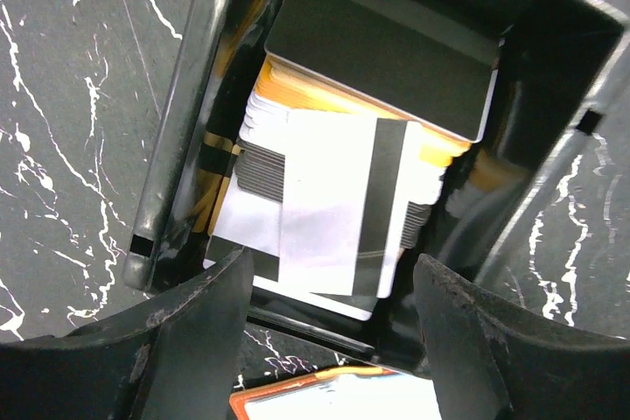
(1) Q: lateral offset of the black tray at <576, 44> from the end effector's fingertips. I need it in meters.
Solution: 0.077 meters right
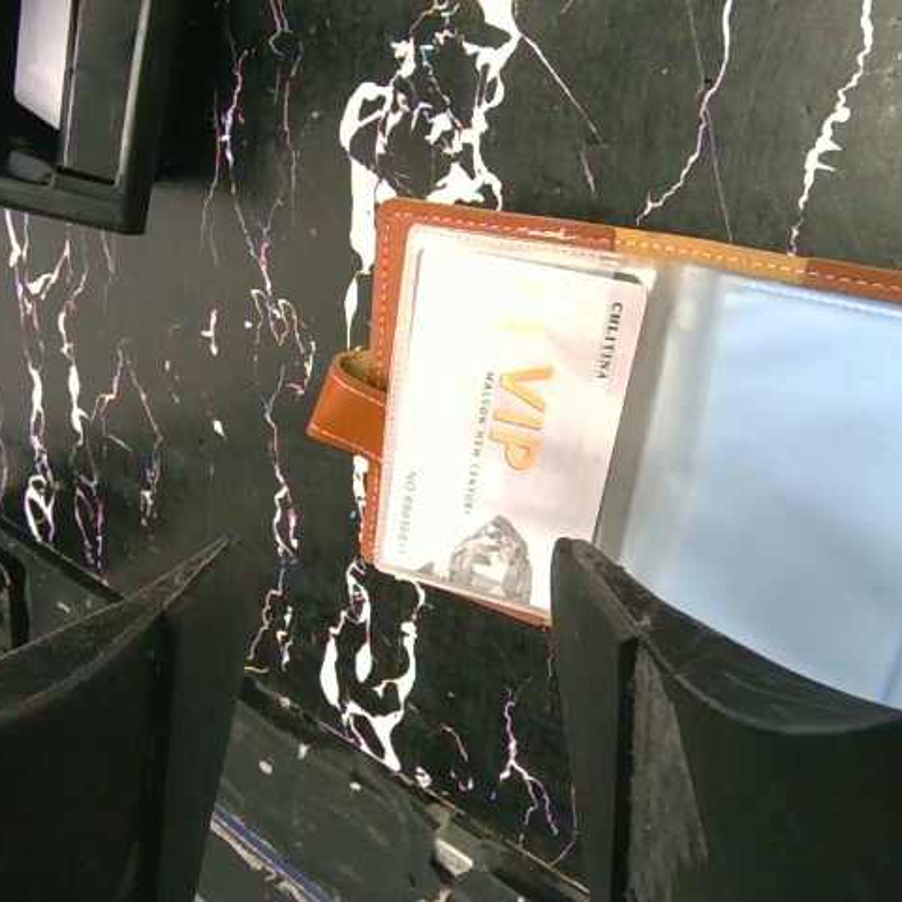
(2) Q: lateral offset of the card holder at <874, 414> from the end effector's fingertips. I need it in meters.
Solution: 0.094 meters right
